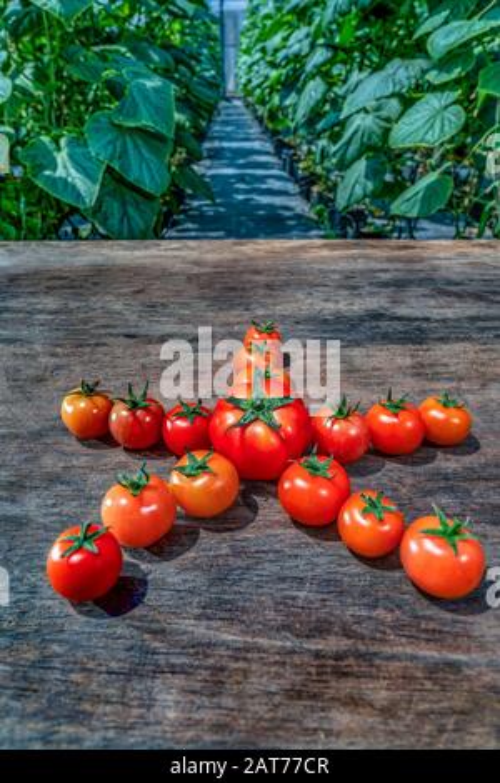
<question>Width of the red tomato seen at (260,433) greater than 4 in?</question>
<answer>no</answer>
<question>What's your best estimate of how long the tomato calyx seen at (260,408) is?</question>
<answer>roughly 1.6 in</answer>
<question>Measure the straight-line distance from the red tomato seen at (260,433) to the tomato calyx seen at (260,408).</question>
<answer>roughly 0.9 in</answer>
